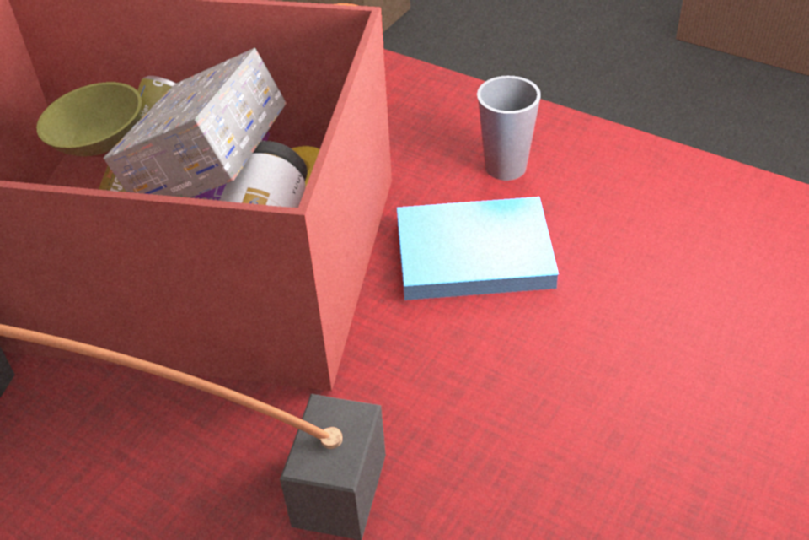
**Question:** Measure how far the cup located at (507, 126) and the bowl located at (90, 119) are from each other.
**Answer:** 42.7cm.

**Question:** What depth would a depth sensor at the camera report for the box located at (475, 249)?
**Answer:** 99.2cm.

**Question:** Not the pixel distance, the real one: how far is the point at (30, 177) from the box located at (475, 249)?
**Answer:** 50.5cm.

**Question:** Depth to the cup located at (507, 126), please.
**Answer:** 103.4cm.

**Question:** Are the camera and the point at (474, 202) less than 60cm apart? Write 1 for yes and 0 for no.
**Answer:** 0

**Question:** What's the camera depth reading for the bowl located at (90, 119)?
**Answer:** 96.5cm.

**Question:** The point at (507, 267) further away than the point at (378, 418)? Write 1 for yes and 0 for no.
**Answer:** 1

**Question:** distance from camera to the point at (30, 177)?
**Answer:** 108.5cm.

